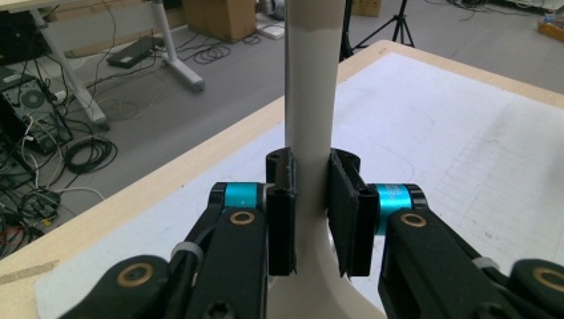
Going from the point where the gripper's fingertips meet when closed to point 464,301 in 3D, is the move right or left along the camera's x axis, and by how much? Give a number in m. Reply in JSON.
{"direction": "right", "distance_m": 0.020}

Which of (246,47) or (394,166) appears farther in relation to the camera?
(246,47)

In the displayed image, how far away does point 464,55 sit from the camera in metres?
2.133

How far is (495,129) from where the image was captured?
0.499m

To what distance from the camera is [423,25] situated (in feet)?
8.314

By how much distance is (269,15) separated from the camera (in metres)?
2.422

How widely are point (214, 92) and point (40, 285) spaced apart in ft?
5.043

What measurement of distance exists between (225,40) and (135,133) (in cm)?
116.8

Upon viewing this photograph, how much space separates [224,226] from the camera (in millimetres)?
66

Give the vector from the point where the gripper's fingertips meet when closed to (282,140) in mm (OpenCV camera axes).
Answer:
(-9, -39, 366)

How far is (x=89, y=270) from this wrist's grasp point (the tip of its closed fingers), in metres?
0.330

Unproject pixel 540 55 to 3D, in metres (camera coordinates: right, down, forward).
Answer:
(1.913, -0.773, 2.123)

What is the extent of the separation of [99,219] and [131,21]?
164.3cm

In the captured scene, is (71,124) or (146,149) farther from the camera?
(71,124)

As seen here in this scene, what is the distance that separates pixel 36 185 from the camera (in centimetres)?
122.9

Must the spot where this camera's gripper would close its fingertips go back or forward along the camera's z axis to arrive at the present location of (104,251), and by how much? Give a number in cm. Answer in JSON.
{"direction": "forward", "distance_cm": 22.5}

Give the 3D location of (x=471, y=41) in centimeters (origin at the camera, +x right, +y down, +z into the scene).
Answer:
(151.8, -94.4, 229.6)

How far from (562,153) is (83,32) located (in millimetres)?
1941

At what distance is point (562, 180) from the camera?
0.418 m

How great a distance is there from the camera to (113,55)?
6.592 ft

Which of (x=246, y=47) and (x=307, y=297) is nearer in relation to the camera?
(x=307, y=297)

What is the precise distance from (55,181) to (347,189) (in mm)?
1548

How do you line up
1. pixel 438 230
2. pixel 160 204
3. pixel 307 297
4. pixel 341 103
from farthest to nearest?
pixel 341 103, pixel 160 204, pixel 307 297, pixel 438 230

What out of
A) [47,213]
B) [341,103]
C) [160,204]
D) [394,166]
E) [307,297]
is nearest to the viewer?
[307,297]

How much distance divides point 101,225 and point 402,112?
514mm

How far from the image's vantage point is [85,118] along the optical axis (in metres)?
1.538

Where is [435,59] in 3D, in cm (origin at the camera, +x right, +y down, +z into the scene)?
(37.3, -24.4, 69.8)
